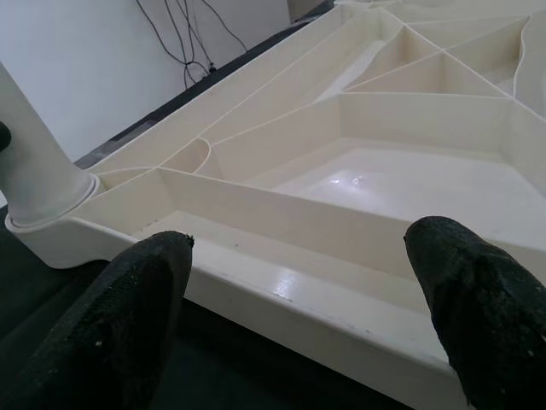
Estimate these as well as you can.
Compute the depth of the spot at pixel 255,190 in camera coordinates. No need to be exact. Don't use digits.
One hundred seventy-nine millimetres.
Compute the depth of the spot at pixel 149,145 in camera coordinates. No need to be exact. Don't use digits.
Two hundred fifty-seven millimetres.
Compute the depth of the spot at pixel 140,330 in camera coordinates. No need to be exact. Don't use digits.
Sixty-eight millimetres.
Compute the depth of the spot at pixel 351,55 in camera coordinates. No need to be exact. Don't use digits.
Three hundred ninety-two millimetres.
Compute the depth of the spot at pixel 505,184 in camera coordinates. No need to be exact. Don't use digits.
One hundred eighty-five millimetres.
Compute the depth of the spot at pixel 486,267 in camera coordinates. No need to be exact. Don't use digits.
Sixty-eight millimetres.
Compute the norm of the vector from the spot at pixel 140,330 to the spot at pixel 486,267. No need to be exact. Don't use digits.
Sixty-nine millimetres.
